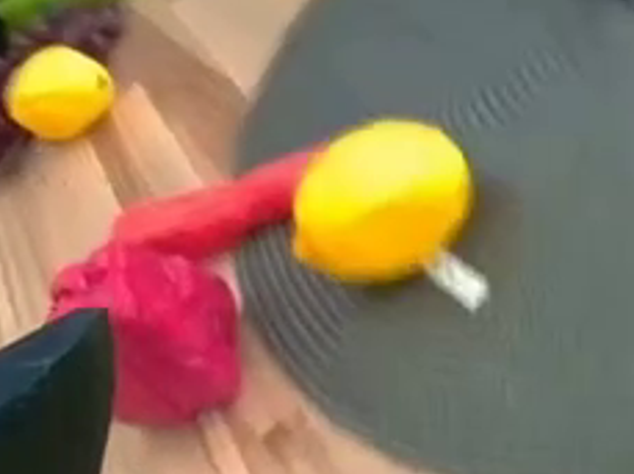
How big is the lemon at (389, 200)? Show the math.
True span ≈ 6.4 cm
Edges: (294, 200), (472, 200)
Span in the image = 472 - 294 = 178 px
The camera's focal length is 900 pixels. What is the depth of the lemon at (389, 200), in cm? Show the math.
Distance = focal length × true span / span in the image = 900 × 6.4 / 178 = 32.4 cm
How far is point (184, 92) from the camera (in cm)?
50.8
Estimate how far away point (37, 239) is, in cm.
49.9
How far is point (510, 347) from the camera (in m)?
0.298
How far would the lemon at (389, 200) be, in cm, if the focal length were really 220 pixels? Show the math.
Distance = focal length × true span / span in the image = 220 × 6.4 / 178 = 7.9 cm
